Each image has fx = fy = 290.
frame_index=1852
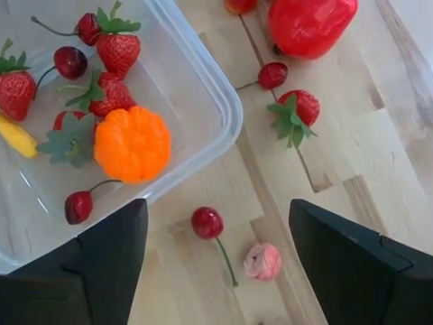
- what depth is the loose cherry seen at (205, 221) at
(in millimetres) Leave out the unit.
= 206
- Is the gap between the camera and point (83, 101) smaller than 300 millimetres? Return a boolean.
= True
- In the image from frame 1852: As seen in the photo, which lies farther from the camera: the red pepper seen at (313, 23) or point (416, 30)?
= point (416, 30)
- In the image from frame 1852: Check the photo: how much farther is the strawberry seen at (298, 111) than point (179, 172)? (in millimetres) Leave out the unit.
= 57
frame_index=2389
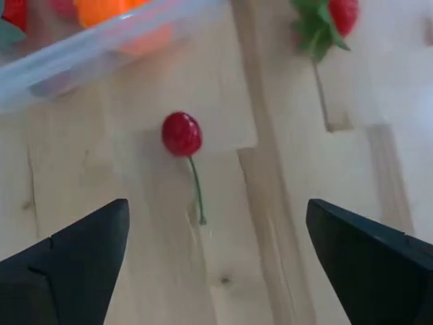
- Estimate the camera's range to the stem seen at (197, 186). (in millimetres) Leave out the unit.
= 172
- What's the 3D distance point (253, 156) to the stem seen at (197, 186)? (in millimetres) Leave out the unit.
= 37
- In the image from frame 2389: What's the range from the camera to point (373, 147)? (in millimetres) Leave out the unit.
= 188
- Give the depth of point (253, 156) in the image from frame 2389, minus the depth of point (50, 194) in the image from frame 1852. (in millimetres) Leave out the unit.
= -35
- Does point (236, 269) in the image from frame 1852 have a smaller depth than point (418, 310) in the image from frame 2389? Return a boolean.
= False
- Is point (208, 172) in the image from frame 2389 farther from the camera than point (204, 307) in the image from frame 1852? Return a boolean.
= False
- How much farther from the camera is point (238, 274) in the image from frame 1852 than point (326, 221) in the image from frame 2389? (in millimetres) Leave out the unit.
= 126
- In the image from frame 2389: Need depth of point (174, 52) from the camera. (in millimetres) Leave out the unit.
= 174
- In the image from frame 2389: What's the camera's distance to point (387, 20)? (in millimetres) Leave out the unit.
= 195
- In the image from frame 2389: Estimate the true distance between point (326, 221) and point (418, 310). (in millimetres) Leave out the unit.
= 36
